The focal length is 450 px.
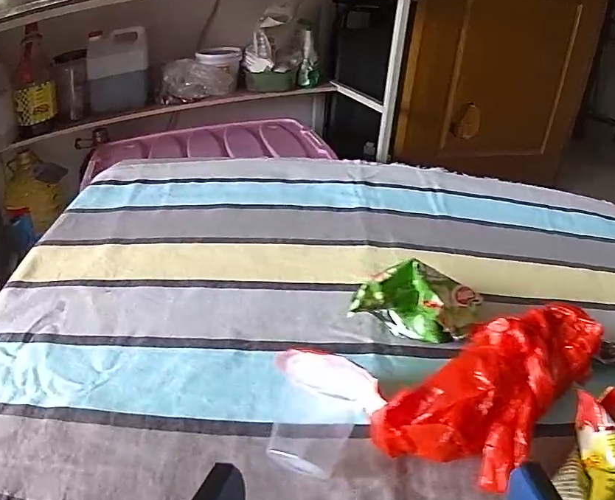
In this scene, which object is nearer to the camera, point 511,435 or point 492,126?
point 511,435

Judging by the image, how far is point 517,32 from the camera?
46.58 inches

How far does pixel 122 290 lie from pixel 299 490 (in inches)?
6.79

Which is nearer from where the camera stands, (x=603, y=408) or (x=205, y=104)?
(x=603, y=408)

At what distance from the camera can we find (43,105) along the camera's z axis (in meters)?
0.952

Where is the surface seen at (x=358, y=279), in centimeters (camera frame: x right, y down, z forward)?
(3.2, 1.8, 28.2)

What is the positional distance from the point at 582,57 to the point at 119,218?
1.624 meters

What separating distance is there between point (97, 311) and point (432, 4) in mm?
1144

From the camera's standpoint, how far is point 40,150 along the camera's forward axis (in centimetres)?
105.7

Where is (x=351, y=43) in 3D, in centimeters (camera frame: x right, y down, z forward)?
(10.5, -61.1, 122.8)

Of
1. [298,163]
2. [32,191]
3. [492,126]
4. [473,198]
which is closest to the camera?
[473,198]

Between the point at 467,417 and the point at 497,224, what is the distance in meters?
0.241

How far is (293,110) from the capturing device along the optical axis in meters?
1.308

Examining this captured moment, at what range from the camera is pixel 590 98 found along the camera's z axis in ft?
8.730

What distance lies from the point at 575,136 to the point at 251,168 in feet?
9.700

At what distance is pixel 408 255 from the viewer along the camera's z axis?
0.307 meters

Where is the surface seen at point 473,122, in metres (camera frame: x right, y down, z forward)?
(0.496, -0.417, 1.320)

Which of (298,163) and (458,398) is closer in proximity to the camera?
(458,398)

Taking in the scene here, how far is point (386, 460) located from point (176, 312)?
0.474 ft

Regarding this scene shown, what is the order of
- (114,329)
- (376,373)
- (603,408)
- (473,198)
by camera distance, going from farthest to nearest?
(473,198) → (114,329) → (376,373) → (603,408)

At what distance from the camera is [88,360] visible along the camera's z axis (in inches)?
8.61

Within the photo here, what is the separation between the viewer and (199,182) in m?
0.400

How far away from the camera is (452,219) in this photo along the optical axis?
14.14 inches
